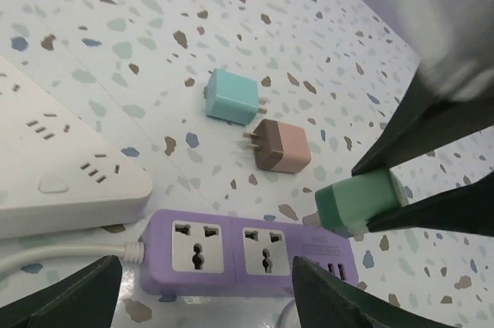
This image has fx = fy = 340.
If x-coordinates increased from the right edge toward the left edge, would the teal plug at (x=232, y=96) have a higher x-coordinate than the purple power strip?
yes
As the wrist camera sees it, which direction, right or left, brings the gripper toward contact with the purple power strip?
right
